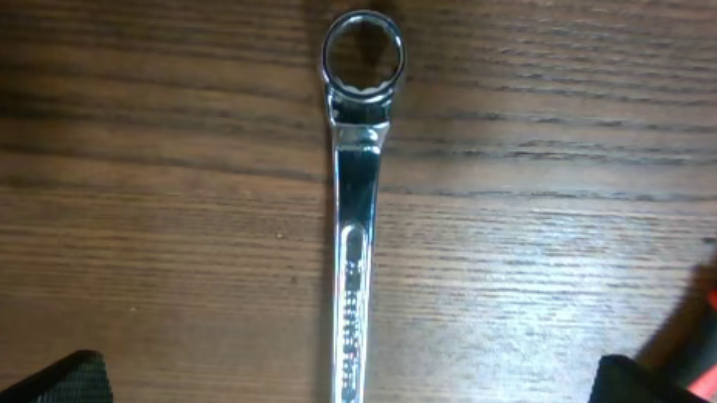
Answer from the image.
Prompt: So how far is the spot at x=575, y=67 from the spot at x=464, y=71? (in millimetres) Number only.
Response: 26

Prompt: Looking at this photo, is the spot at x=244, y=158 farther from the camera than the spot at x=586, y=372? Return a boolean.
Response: False

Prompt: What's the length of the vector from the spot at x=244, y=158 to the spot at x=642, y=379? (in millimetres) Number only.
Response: 95

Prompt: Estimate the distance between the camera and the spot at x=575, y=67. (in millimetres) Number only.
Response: 118

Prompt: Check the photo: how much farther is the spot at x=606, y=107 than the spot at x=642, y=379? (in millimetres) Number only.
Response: 40

